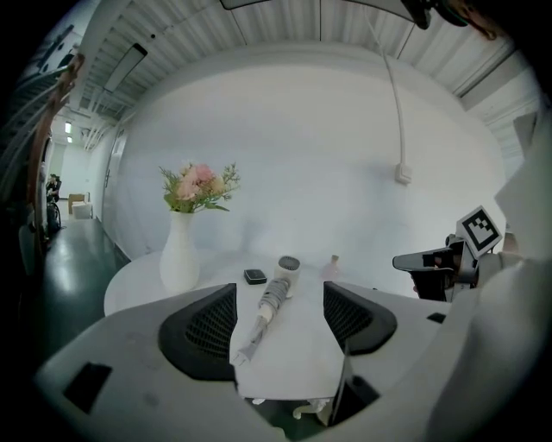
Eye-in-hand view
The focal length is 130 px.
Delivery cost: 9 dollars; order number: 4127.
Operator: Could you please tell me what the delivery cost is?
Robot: The delivery cost is 9 dollars.
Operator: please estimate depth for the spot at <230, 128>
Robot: 0.668 metres
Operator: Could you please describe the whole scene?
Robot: A camera with a wide, curved view looks over a white table against a plain white wall, with black gripper fingers in the foreground. On the table are a white vase of flowers, a small dark object and a pale device with a coiled cord. To the left, a corridor with a dark green floor leads away, and to the right there is another black gripper with a black-and-white square marker.
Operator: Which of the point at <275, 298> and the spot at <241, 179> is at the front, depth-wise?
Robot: the point at <275, 298>
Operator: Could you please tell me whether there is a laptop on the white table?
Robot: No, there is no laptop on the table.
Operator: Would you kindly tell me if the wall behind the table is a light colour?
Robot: Yes, the wall behind the table is white.
